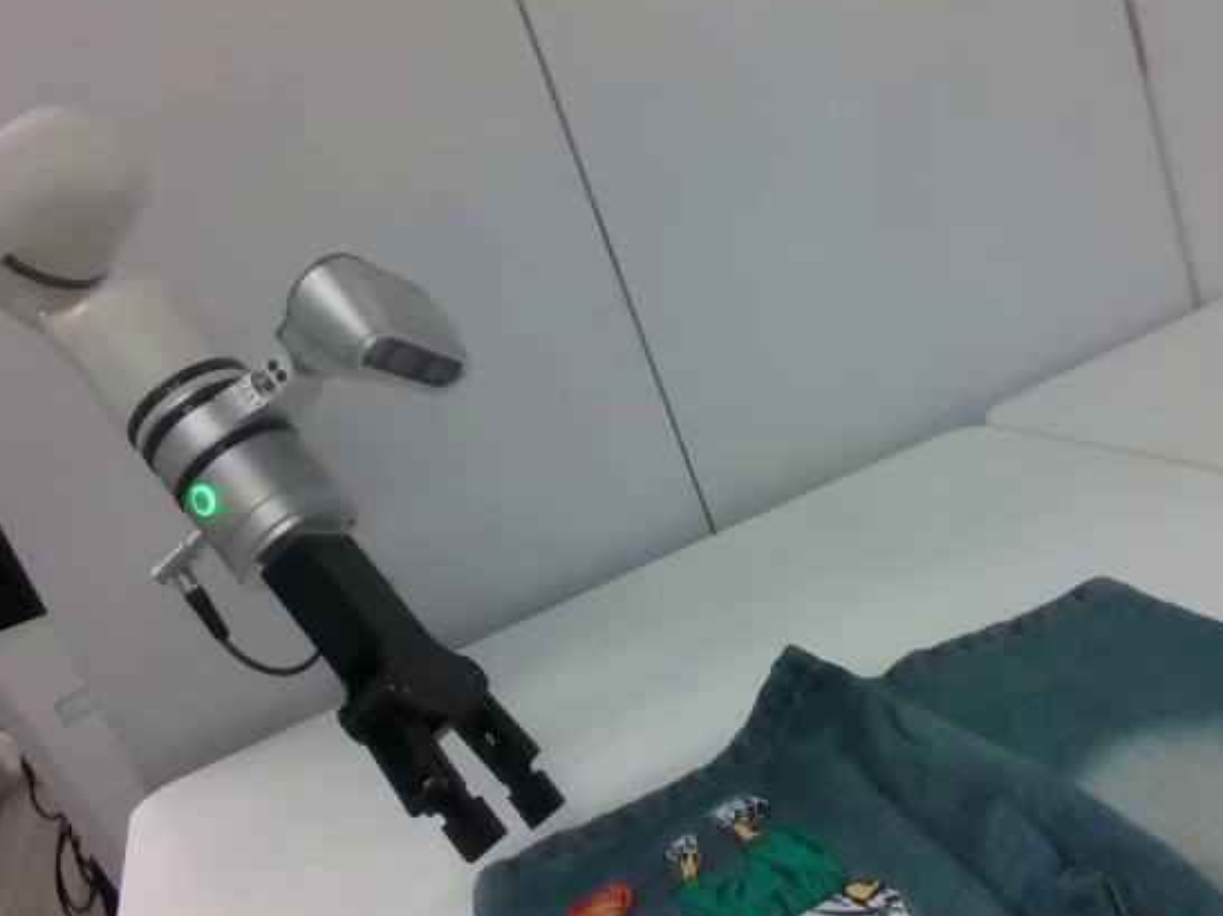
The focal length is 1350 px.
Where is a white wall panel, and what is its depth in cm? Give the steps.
Pixel: (843, 245)
Edge pixels: (619, 252), (1136, 67)
Apparent size = sqrt((1136 - 619)^2 + (252 - 67)^2) = 549 px
Physical size: about 36.6 cm
Distance = focal length * physical size / apparent size = 1350 * 36.6 / 549 = 90.0 cm
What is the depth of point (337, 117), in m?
0.773
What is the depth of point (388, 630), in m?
0.531
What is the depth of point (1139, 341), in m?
0.946
